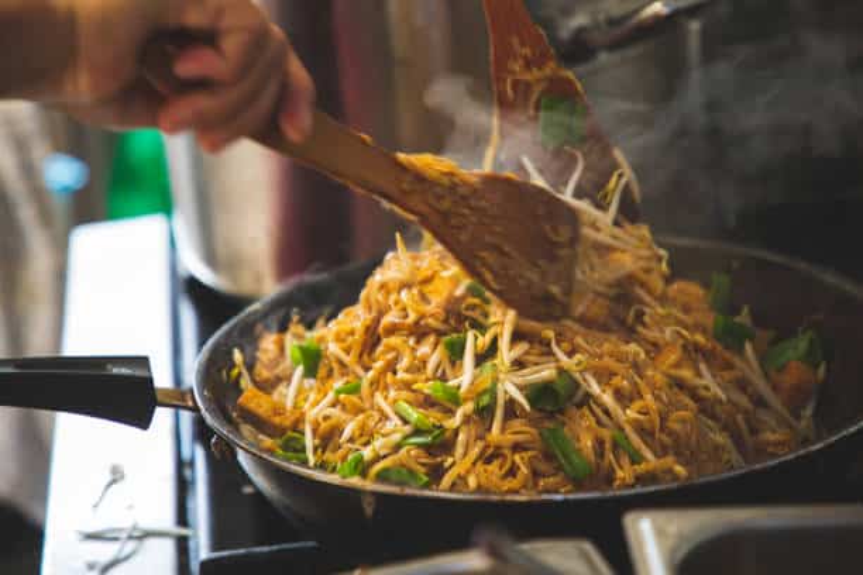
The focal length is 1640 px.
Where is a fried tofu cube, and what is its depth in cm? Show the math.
Pixel: (265, 413)
Edges: (239, 399), (292, 427)
Apparent size = √((292 − 239)² + (427 − 399)²) = 60 px
Physical size ≈ 2.7 cm
Depth = focal length × physical size ÷ apparent size = 1640 × 2.7 ÷ 60 = 73.8 cm
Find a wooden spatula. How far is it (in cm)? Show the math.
Pixel: (444, 206)
Edges: (148, 54), (571, 274)
Apparent size = √((571 − 148)² + (274 − 54)²) = 477 px
Physical size ≈ 20.9 cm
Depth = focal length × physical size ÷ apparent size = 1640 × 20.9 ÷ 477 = 71.9 cm
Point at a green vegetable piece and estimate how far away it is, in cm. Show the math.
Pixel: (566, 453)
Edges: (546, 429), (585, 477)
Apparent size = √((585 − 546)² + (477 − 429)²) = 62 px
Physical size ≈ 2.5 cm
Depth = focal length × physical size ÷ apparent size = 1640 × 2.5 ÷ 62 = 66.1 cm
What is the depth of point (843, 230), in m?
0.937
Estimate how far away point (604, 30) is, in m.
0.833
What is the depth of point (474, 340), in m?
0.717
